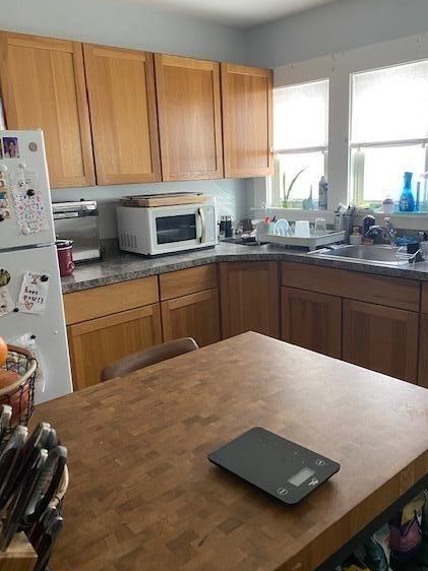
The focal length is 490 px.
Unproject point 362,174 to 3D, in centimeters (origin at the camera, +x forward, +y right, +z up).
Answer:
(314, 95, 71)

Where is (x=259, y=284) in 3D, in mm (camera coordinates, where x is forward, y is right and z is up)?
(2988, 279, 3)

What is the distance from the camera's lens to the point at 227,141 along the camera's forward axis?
3.30m

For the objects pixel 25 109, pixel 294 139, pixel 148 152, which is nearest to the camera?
pixel 25 109

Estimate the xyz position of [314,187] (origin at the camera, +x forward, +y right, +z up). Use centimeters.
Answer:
(345, 71, 69)

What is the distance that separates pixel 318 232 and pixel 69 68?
1732 millimetres

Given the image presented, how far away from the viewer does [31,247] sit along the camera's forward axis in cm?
199

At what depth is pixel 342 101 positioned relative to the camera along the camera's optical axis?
310 centimetres

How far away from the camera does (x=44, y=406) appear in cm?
113

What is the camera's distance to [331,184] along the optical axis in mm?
3261

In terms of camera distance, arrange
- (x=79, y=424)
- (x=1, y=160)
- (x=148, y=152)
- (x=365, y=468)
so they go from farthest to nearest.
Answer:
(x=148, y=152) > (x=1, y=160) > (x=79, y=424) > (x=365, y=468)

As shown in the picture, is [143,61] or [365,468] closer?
[365,468]

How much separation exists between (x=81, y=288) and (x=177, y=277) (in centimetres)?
60

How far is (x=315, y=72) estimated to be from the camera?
3219 millimetres

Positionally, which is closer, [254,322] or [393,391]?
[393,391]

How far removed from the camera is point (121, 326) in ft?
8.58

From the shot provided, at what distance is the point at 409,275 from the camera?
2.31 m

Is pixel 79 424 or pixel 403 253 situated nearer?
pixel 79 424

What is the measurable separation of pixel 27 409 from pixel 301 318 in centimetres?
220

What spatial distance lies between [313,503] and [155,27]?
3.18 m

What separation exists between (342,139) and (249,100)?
27.8 inches

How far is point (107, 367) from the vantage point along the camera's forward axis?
4.65 ft

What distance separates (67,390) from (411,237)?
2104 mm
